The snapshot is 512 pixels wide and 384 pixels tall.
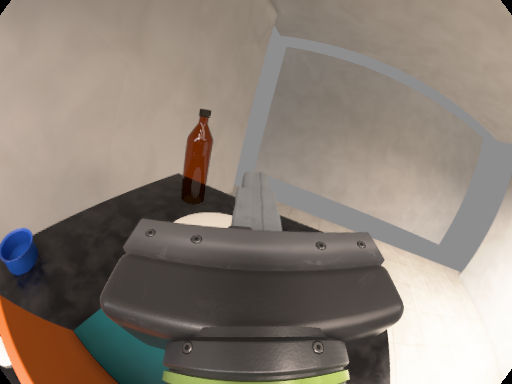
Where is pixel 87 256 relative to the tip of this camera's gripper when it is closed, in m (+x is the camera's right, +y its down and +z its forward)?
(-0.316, 0.130, 0.073)

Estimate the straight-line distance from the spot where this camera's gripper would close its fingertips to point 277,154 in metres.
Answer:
3.580

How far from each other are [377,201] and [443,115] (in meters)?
2.344

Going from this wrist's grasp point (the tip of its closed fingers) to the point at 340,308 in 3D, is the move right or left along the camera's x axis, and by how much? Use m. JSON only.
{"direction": "right", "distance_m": 0.027}

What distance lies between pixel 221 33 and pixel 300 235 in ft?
5.672

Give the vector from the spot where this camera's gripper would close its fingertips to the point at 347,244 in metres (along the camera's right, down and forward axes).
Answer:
(0.041, 0.032, -0.090)

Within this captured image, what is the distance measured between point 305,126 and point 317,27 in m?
1.825

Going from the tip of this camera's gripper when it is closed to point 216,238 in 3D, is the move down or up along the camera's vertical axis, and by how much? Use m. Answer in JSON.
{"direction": "down", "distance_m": 0.027}

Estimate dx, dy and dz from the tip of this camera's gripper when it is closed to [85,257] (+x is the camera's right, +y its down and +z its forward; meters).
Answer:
(-0.318, 0.131, 0.069)

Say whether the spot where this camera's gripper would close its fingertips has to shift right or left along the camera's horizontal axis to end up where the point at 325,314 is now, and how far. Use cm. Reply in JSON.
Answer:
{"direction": "right", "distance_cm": 2.2}

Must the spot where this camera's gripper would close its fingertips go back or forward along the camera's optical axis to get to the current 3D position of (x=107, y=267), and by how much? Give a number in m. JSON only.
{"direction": "forward", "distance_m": 0.077}

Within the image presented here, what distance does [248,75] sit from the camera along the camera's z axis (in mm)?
1860

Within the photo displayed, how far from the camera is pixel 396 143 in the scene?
2.719 meters

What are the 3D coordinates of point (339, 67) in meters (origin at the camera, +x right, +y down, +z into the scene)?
(1.532, -2.284, 2.673)

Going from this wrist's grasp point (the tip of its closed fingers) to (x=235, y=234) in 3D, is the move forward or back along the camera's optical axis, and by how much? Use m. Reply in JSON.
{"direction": "back", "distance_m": 0.089}

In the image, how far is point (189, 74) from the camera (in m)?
1.102

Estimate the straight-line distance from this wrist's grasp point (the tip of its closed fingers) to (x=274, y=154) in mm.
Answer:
3596

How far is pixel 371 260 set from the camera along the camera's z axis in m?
0.065

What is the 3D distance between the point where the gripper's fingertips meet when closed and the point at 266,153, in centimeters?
364.0

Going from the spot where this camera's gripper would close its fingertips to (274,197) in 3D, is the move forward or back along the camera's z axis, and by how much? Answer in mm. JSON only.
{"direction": "back", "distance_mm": 39}
